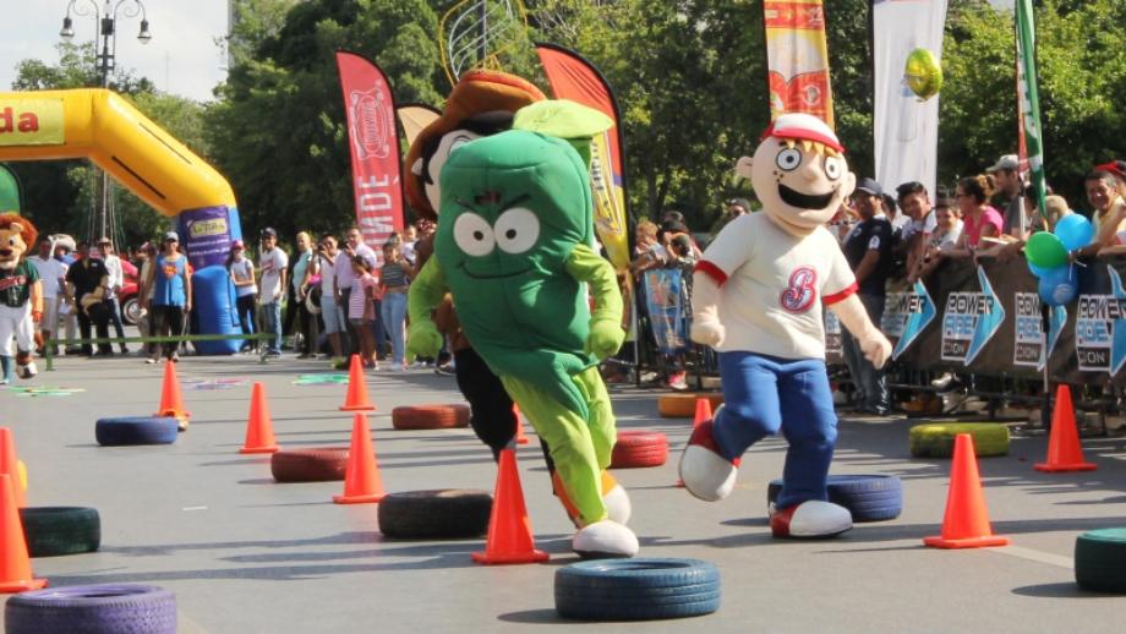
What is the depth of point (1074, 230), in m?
13.758
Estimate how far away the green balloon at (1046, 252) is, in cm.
1373.4
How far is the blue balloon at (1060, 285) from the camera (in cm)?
1384.4
